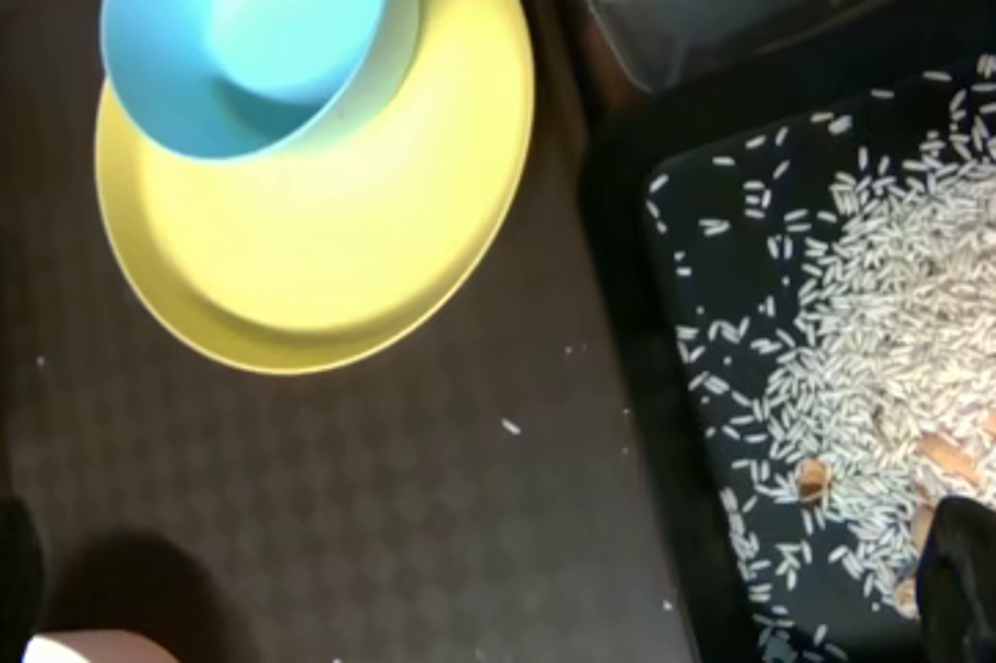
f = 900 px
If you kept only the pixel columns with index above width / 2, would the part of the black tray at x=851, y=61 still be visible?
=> Yes.
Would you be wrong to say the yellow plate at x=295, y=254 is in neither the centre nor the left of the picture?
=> Yes.
